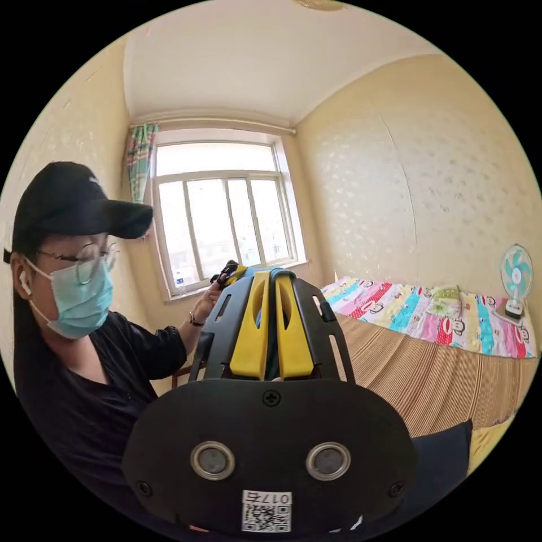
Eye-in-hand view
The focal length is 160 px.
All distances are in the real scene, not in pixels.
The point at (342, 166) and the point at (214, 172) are 1.66 meters apart.
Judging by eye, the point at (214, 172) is 1.76 meters from the camera.
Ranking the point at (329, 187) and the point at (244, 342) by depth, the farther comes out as the point at (329, 187).
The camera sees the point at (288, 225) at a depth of 2.25 meters.
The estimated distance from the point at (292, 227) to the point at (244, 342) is 2.33 meters.
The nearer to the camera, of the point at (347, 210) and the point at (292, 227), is the point at (347, 210).
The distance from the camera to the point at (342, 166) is 1.57 meters.
